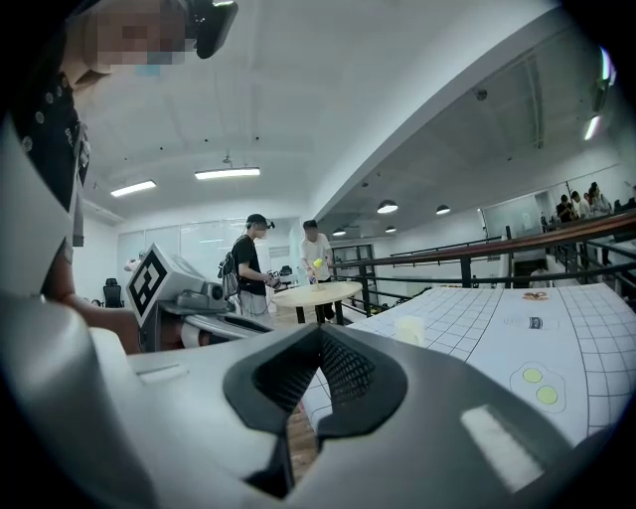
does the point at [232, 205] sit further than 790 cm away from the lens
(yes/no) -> no
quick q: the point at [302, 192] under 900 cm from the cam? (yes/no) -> yes
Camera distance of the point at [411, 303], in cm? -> Close to 68.7 cm.
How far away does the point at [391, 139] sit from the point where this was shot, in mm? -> Maybe 1202 mm.
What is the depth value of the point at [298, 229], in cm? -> 390.0 cm.
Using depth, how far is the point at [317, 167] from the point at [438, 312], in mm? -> approx 3335 mm
